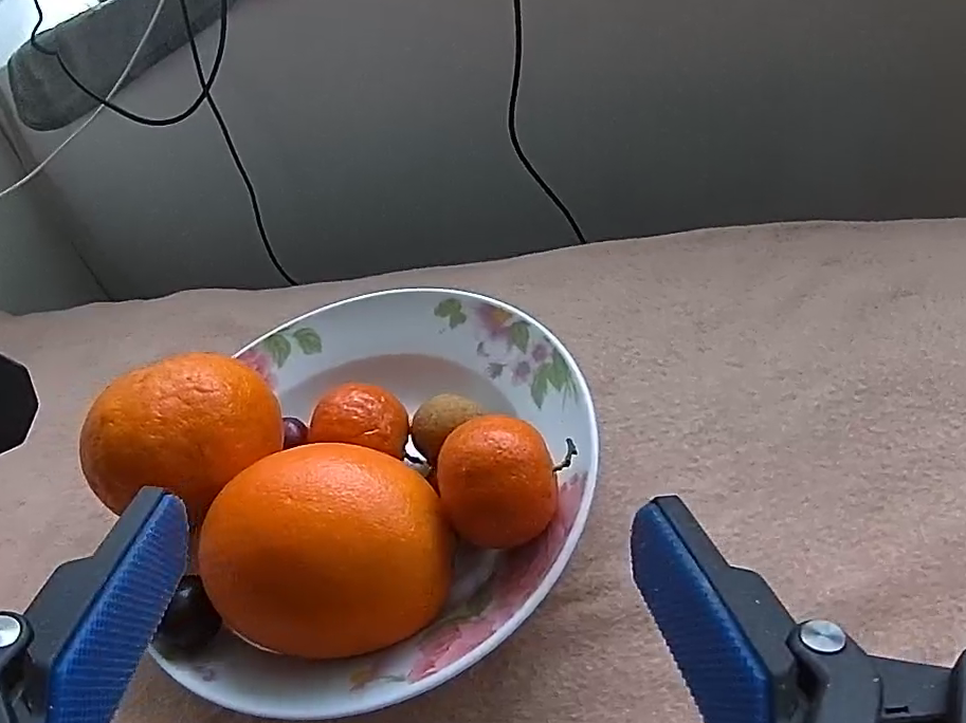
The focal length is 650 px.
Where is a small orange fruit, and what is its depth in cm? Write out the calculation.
Position in the image: (496, 481)
Opposite edges: (441, 498), (553, 464)
Span in the image = √((553 − 441)² + (498 − 464)²) = 117 px
True span ≈ 3.1 cm
Distance from the camera = focal length × true span ÷ span in the image = 650 × 3.1 ÷ 117 = 17.2 cm
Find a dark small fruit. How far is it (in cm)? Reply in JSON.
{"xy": [190, 619], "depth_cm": 17.8}
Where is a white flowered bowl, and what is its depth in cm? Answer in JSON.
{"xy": [420, 343], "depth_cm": 26.5}
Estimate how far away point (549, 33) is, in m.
0.369
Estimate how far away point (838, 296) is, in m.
0.229
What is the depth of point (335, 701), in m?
0.154
